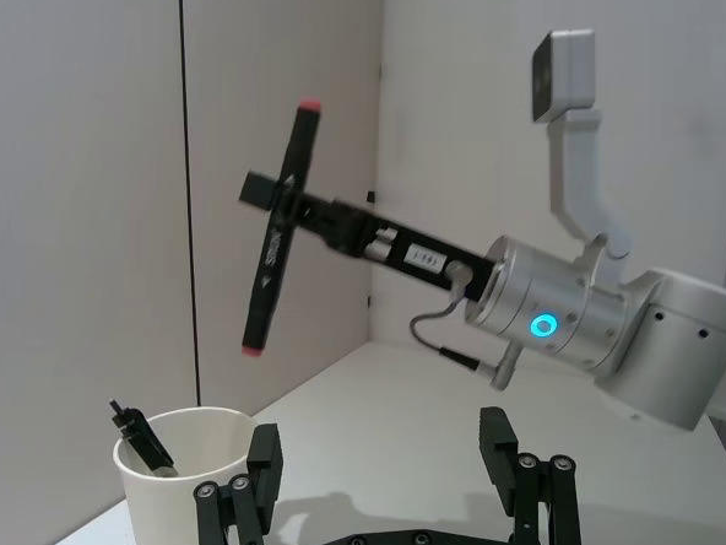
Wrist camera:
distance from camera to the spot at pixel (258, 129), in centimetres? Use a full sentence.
Relative to the camera, the spot at pixel (258, 129) sits at a depth of 53.6 centimetres.
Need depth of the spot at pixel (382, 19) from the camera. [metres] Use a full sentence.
The distance between the lens and the spot at pixel (382, 19) is 0.775 metres.
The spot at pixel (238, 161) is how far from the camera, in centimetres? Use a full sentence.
Relative to the camera, the spot at pixel (238, 161) sits at a depth of 51.2 centimetres.
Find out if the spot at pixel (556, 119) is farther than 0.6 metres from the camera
No.
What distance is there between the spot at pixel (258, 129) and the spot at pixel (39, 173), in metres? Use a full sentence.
Measured in 3D, the distance from the spot at pixel (258, 129) to the spot at pixel (39, 173) is 0.250 metres.
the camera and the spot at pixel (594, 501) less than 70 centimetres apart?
Yes.
